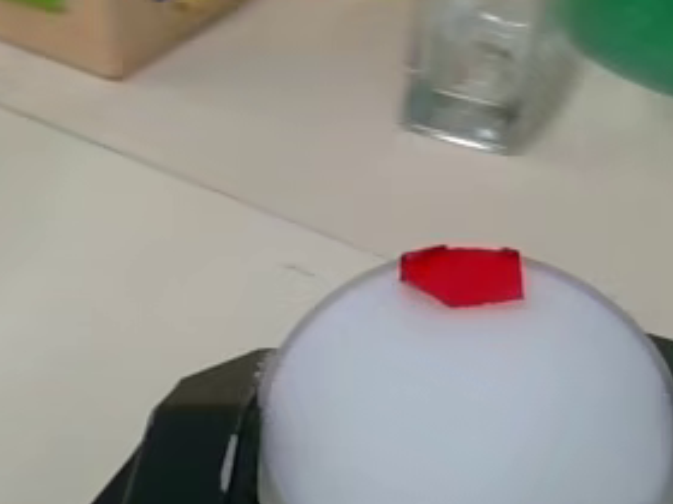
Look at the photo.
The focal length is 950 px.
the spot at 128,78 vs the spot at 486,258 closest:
The spot at 486,258
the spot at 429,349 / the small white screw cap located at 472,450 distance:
11 mm
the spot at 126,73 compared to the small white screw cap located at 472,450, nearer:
The small white screw cap located at 472,450
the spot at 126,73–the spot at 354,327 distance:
364 mm
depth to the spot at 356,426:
74 mm
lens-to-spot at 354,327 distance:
81 mm
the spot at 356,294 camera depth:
85 mm
